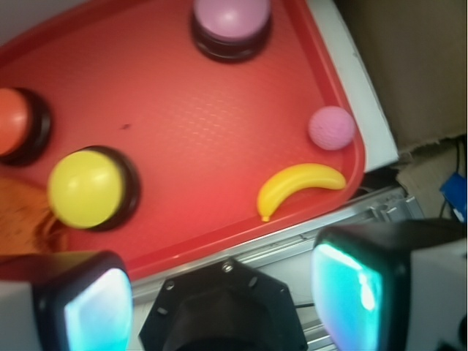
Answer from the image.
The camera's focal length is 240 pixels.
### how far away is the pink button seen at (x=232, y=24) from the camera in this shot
Its depth is about 22cm.

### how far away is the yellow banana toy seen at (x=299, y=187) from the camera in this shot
Its depth is about 23cm.

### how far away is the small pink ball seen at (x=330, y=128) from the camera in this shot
Its depth is about 22cm.

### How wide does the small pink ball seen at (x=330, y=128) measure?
It's about 4cm across.

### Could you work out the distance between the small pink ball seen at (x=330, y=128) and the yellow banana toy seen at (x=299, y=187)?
Estimated: 6cm.

